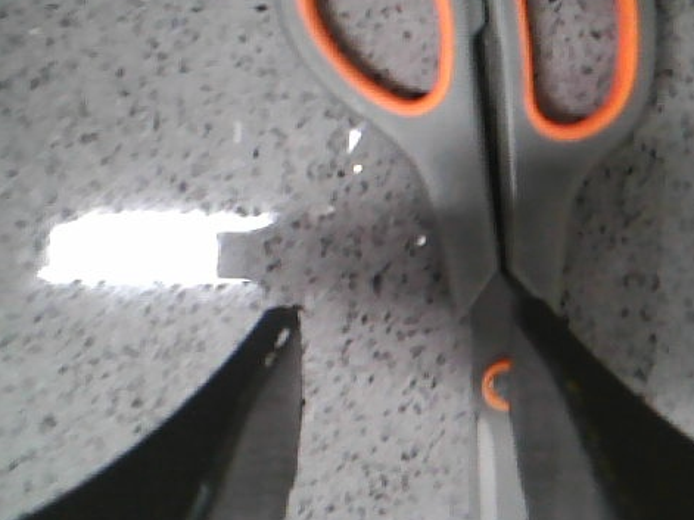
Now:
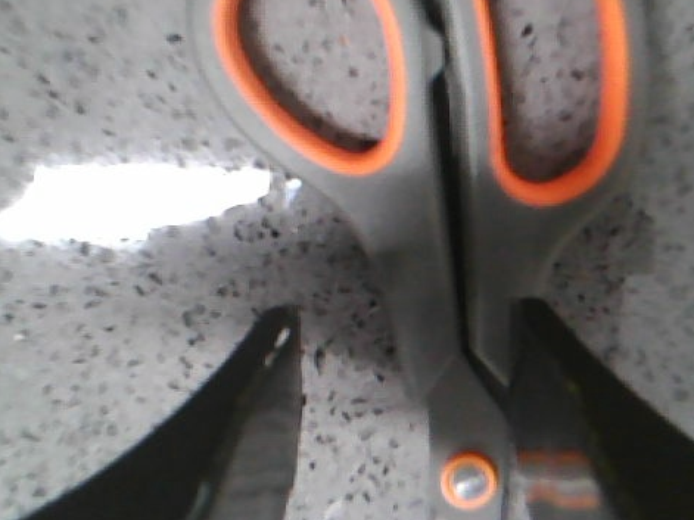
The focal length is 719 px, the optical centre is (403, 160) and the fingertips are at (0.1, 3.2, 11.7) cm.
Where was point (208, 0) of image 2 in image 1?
out of view
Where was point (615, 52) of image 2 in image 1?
[626, 13]
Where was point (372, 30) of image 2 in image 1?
out of view
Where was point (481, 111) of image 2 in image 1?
[515, 61]
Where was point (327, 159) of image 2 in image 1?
[387, 102]
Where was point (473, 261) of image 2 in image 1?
[509, 191]
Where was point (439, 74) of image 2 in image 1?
[480, 30]
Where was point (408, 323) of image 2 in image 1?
[454, 249]
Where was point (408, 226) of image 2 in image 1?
[453, 162]
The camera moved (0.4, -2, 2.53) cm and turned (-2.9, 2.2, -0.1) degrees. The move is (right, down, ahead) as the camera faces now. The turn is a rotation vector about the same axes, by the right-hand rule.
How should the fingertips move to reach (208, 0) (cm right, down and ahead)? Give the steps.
In image 1: out of view, so can't triangulate
Depth by eye ~ 12.5 cm
Right of the camera = (x - centre x) * depth / focal length = (208 - 403) * 12.5 / 719 = -3.4 cm
Down from the camera = (y - centre y) * depth / focal length = (0 - 160) * 12.5 / 719 = -2.8 cm
Offset = (right, down, depth) - fingertips = (-3.4, -2.8, 12.5) - (0.1, 3.2, 11.7) = (-3.5, -6.0, 0.8) cm
If I closed now, would that point be between the fingertips? no
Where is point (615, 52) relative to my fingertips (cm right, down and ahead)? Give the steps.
In image 1: (626, 13)
Lens distortion: small
Corrected for the turn = (626, 13) rotated by (2.9, -2.2, 0.1) degrees = (599, -23)
Shift in y = -23 - 52 = -75 px
Pixels from centre = -23 - 160 = -183 px
Depth = (focal length * move down - pixels from centre * move ahead) / shift = (719 * (-2) - (-183) * 2.53) / (-75) = (-1438 - (-462.99)) / (-75) = -975.01 / (-75) = 13.0 cm
Right of the camera = (x - centre x) * depth / focal length = (615 - 403) * 13.0 / 719 = 3.8 cm
Down from the camera = (y - centre y) * depth / focal length = (52 - 160) * 13.0 / 719 = -2.0 cm
Offset = (right, down, depth) - fingertips = (3.8, -2.0, 13.0) - (0.1, 3.2, 11.7) = (3.7, -5.2, 1.3) cm
If I closed now, would that point be between the fingertips? no
